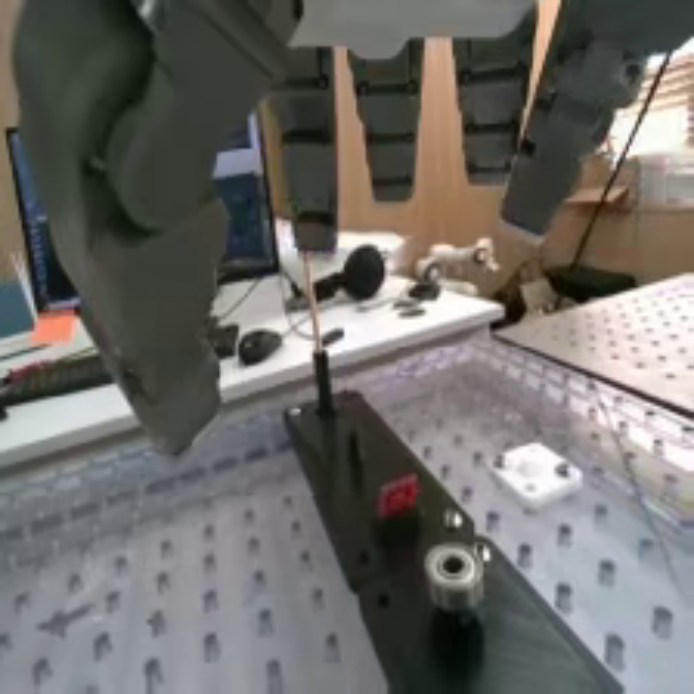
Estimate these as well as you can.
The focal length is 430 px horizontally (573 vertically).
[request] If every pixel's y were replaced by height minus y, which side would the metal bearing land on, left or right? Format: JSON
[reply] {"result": "right"}
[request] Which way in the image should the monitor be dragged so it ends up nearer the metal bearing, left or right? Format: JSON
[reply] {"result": "right"}
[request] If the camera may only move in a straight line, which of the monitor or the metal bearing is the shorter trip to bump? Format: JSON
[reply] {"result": "the metal bearing"}
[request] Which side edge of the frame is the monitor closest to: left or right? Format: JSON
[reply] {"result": "left"}
